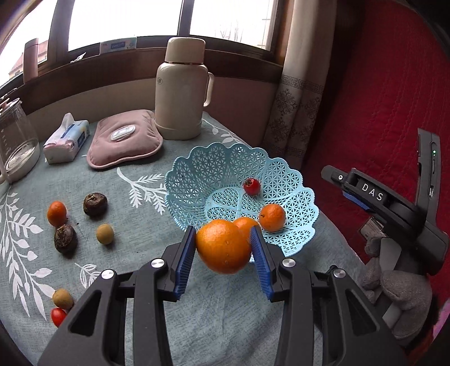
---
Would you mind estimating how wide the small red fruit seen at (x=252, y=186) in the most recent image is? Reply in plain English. Approximately 1.2 inches.
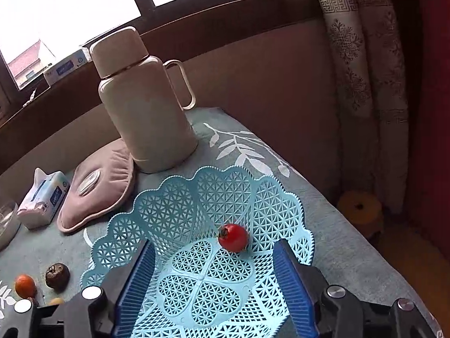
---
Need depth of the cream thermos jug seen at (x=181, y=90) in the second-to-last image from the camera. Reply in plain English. Maybe 12.9 inches.
